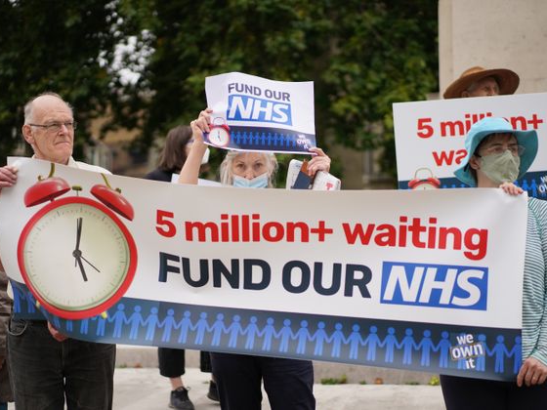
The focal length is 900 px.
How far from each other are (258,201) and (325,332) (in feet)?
2.05

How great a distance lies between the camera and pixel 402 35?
14.1m

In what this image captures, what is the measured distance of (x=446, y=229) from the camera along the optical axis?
3.60 meters

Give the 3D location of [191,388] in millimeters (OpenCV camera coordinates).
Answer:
(-612, 1374, 6765)

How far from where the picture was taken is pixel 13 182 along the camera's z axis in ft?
12.9

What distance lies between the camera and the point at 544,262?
3.34 m

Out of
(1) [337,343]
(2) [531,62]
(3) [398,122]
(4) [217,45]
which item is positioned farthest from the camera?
(4) [217,45]

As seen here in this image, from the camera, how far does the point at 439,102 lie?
544 cm

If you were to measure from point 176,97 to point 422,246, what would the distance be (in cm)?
1224

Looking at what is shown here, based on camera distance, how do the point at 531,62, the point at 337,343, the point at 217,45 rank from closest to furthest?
the point at 337,343 → the point at 531,62 → the point at 217,45

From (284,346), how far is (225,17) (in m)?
10.8

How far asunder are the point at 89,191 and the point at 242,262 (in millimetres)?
746

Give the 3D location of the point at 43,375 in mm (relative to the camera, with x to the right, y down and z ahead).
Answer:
(-978, 725, 3839)

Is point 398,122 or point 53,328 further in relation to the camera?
point 398,122

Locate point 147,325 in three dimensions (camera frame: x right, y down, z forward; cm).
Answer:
(-54, 52, 390)

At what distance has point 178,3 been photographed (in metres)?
14.6

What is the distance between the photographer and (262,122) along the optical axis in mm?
4399

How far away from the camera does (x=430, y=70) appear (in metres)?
14.1

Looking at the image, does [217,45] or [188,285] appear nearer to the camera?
[188,285]

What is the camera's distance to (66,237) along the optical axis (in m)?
3.95

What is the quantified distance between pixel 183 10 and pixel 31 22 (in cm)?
252

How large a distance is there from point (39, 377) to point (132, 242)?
0.69 m

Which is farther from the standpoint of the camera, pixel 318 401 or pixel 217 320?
pixel 318 401
